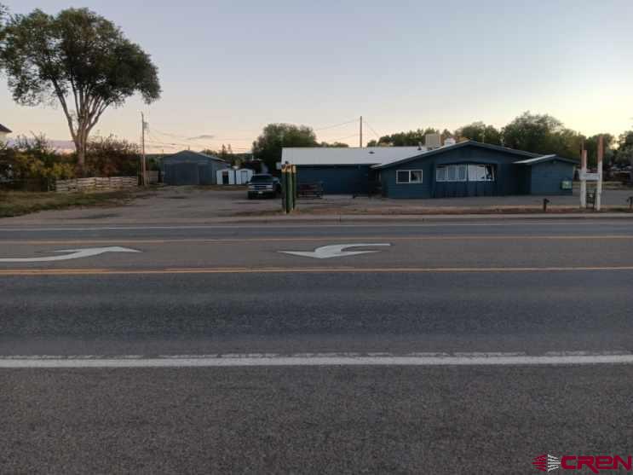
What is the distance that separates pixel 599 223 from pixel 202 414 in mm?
17154

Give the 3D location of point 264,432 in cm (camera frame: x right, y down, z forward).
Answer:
(-33, 125, 336)

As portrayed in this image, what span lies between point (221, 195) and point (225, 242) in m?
29.0

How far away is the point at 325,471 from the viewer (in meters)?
2.94

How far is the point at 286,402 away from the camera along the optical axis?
379 centimetres

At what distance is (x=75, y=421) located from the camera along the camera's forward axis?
11.6ft

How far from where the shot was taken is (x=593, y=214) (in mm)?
19719

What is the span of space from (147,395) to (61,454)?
85 centimetres

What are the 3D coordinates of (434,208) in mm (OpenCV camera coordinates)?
(5142, -1267, 22984)

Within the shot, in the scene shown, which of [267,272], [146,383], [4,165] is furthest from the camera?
[4,165]

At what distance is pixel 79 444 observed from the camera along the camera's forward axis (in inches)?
127

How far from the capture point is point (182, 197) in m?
38.9

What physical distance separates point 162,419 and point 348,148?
141 feet

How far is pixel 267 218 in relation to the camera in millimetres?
19125

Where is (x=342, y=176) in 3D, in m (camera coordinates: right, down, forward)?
(2.08, -4.77, 41.47)

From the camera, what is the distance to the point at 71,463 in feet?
9.95

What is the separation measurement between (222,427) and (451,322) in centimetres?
306

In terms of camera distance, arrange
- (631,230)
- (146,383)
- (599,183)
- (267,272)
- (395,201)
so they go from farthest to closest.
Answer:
(395,201), (599,183), (631,230), (267,272), (146,383)

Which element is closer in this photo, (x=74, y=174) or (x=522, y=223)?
(x=522, y=223)

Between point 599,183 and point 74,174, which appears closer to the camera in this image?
point 599,183

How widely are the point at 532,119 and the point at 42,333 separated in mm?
79658

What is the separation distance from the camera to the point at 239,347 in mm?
4949

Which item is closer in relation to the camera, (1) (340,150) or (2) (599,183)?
(2) (599,183)
